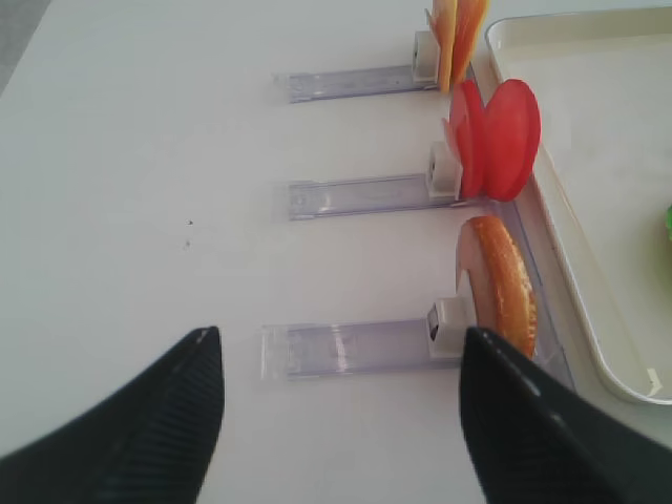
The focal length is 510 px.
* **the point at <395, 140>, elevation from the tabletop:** 0 mm
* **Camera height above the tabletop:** 311 mm
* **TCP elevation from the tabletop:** 197 mm
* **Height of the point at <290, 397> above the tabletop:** 0 mm
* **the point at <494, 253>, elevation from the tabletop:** 97 mm
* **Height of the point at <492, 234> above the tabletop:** 96 mm
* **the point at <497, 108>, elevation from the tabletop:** 64 mm
